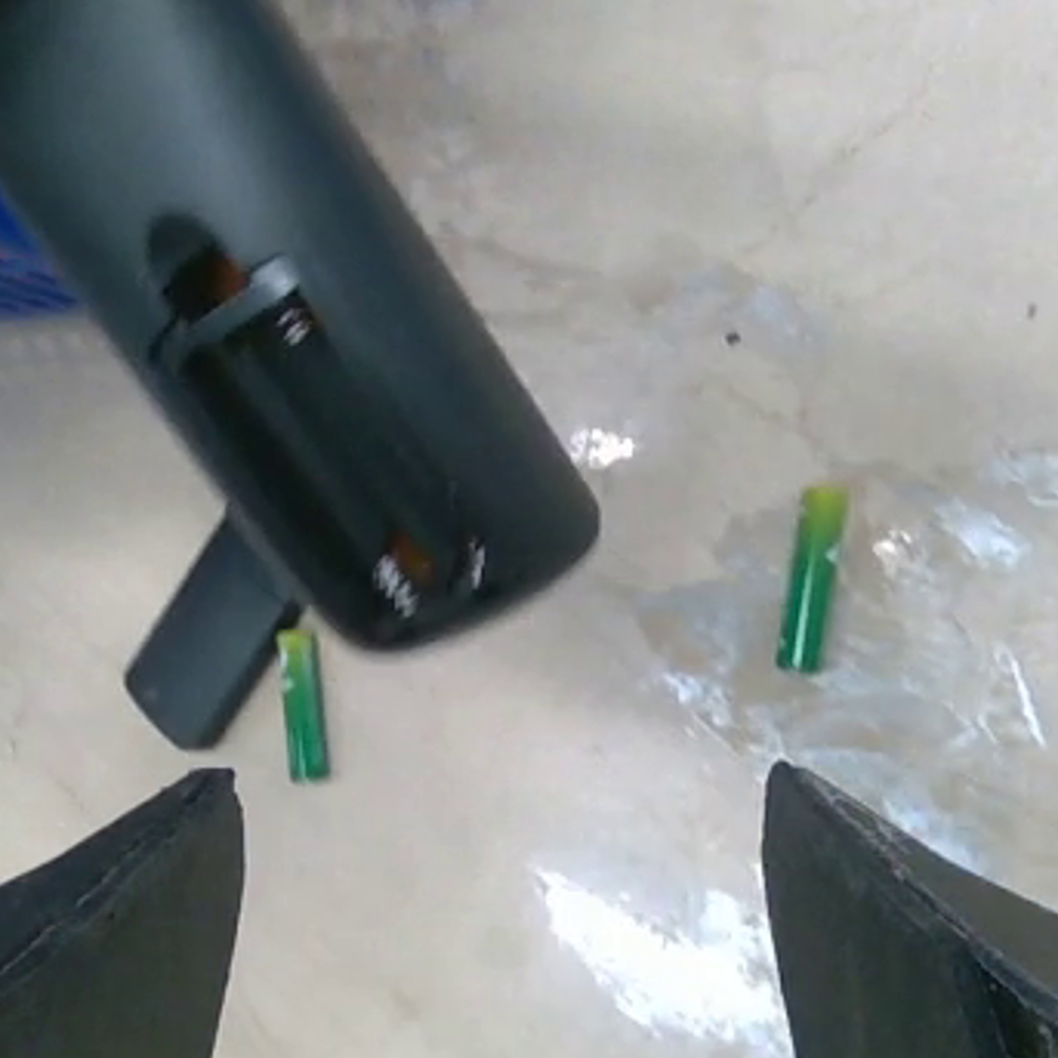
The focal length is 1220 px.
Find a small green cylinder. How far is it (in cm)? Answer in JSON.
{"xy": [825, 507], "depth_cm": 27.7}
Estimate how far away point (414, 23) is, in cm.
35.9
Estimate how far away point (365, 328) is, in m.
0.157
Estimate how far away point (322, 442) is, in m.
0.162
